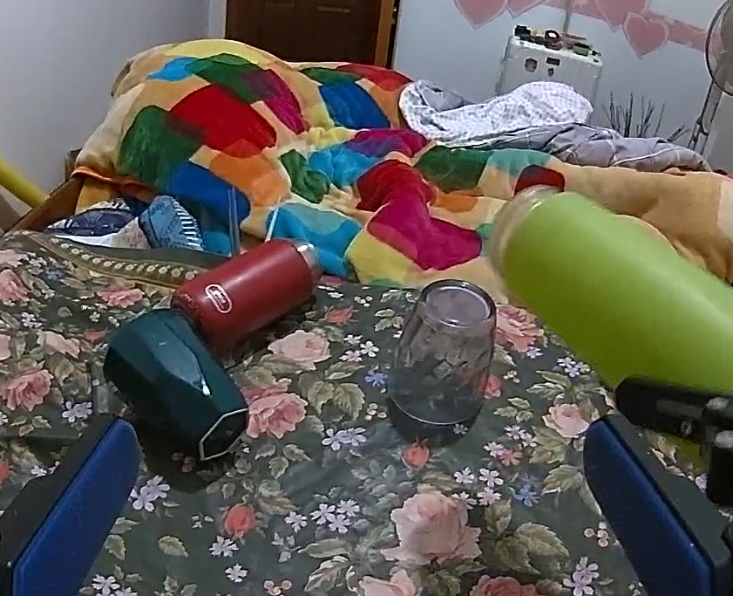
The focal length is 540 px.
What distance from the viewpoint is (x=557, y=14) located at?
191.1cm

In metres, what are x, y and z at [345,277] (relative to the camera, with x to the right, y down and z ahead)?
(-0.027, -0.026, 0.683)

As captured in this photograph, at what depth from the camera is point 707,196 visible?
0.72 metres

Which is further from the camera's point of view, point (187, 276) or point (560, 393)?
point (187, 276)

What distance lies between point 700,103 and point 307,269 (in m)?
2.35

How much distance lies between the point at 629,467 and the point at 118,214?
0.82 m

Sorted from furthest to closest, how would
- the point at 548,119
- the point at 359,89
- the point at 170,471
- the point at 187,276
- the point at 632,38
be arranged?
the point at 632,38, the point at 359,89, the point at 548,119, the point at 187,276, the point at 170,471

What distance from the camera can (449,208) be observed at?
0.82 metres

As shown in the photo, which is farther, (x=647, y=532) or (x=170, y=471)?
(x=170, y=471)

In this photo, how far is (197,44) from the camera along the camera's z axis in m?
1.00

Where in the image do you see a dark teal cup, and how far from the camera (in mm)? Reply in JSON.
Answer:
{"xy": [179, 387], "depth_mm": 312}

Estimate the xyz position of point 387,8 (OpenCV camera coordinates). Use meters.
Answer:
(0.088, -1.176, 1.961)

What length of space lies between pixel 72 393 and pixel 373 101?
90.1 centimetres

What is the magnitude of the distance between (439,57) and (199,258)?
5.969 ft

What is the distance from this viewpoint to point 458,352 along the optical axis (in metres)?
0.34

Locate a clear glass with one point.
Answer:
(444, 354)

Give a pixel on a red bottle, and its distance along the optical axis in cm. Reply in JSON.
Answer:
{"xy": [246, 294], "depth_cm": 40.0}

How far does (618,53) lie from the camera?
1.95 meters

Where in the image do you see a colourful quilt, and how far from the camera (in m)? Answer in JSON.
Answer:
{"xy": [324, 160], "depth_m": 0.924}

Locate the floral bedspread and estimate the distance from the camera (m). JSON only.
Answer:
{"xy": [360, 578], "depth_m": 0.283}

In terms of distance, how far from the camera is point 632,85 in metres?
2.01

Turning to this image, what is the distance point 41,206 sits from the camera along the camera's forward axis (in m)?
0.76
